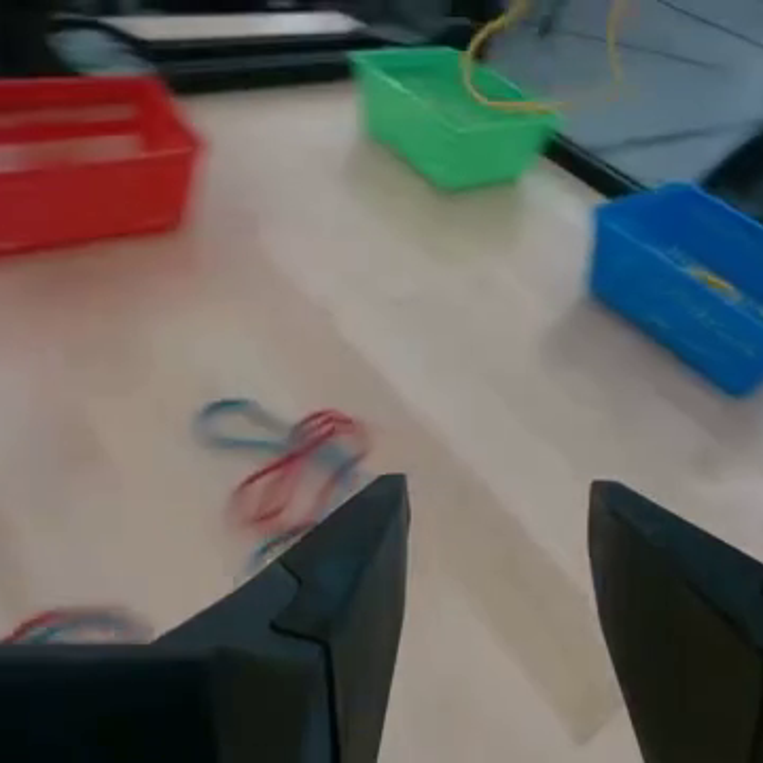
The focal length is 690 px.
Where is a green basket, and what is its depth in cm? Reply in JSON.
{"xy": [471, 145], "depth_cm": 51.0}
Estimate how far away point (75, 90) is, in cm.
43.9
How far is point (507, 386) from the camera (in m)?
0.385
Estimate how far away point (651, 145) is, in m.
3.054
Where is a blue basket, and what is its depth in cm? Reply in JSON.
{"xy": [670, 274], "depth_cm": 40.5}
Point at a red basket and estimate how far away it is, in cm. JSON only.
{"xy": [100, 172], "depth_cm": 37.6}
